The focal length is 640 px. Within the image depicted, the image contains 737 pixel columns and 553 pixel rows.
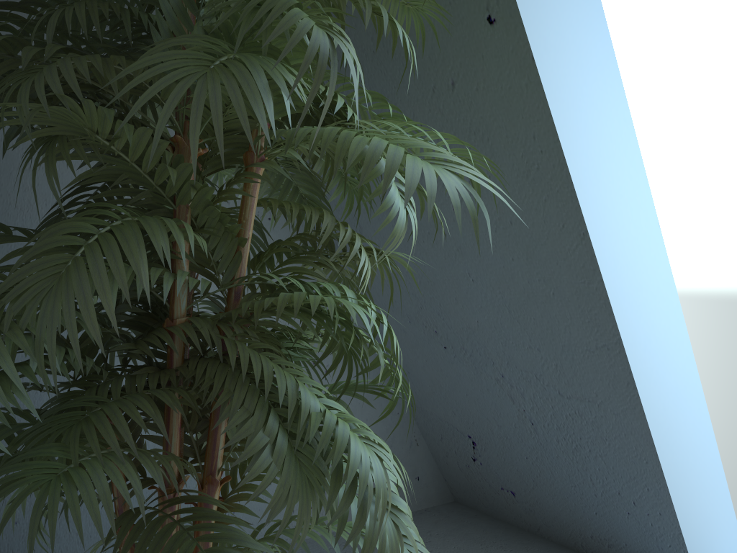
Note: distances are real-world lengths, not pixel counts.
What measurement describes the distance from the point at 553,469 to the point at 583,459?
0.18 metres

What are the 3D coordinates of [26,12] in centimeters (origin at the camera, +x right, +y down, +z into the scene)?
(-55, -42, 102)

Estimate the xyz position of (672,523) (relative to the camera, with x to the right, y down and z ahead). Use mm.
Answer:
(956, 775, 2008)

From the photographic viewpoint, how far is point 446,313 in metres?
2.18

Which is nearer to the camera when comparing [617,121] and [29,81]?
[29,81]

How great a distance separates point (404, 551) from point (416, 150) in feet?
2.27

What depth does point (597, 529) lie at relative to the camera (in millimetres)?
2315

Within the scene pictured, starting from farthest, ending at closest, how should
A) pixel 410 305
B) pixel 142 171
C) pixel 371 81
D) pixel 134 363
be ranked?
pixel 410 305 > pixel 371 81 > pixel 134 363 > pixel 142 171

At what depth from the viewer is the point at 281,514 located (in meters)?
2.37

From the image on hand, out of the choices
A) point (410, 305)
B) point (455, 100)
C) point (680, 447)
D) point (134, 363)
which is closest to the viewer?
point (134, 363)

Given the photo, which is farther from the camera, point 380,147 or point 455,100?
point 455,100

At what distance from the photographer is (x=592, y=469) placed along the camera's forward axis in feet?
6.98

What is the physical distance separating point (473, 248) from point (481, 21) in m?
0.67

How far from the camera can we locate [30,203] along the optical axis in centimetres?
179

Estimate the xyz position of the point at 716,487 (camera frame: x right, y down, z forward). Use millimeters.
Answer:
(1179, 715, 2162)

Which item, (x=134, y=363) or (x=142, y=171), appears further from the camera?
(x=134, y=363)

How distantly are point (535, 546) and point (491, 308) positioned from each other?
1129 millimetres

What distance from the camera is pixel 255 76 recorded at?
0.61 m

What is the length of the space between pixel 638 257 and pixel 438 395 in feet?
3.45

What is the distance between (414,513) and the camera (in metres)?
2.80

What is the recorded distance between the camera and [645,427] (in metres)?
1.84

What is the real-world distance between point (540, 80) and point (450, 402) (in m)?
1.43

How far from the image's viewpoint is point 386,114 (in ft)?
4.01
